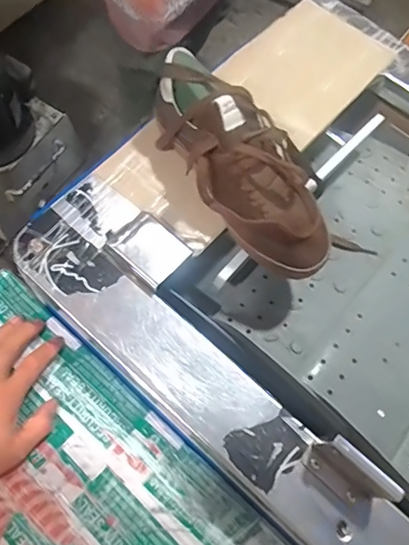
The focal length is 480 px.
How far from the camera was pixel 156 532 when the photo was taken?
479 mm

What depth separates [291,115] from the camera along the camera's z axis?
610mm

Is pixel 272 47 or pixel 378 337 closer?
pixel 378 337

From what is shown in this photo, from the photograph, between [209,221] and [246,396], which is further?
[209,221]

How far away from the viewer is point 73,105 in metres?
1.711

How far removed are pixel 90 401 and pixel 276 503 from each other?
0.219 meters

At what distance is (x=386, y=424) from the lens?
1.737ft

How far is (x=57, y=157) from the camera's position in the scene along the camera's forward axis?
119.8 centimetres

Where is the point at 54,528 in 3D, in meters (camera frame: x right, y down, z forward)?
(-0.152, 0.259, 0.469)

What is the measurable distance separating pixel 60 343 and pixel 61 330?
18 millimetres

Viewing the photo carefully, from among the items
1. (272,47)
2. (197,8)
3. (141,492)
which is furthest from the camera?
(197,8)

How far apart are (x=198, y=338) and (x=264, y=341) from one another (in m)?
0.106

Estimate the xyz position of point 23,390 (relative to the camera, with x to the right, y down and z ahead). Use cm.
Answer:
(-19.1, 12.4, 48.5)

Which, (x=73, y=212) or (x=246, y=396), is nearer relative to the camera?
(x=246, y=396)

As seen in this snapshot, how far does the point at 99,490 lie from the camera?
0.487 metres

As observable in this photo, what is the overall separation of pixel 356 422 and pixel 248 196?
0.269 m

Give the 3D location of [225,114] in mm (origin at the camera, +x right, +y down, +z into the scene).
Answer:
(19, -152, 462)

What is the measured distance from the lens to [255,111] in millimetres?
480

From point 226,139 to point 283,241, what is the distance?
11.6 centimetres

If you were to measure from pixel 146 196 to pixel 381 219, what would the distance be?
1.038ft

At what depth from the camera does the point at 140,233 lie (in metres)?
0.509

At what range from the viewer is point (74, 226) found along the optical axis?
1.709 ft

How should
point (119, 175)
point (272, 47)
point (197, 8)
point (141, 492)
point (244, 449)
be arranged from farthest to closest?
point (197, 8), point (272, 47), point (119, 175), point (141, 492), point (244, 449)
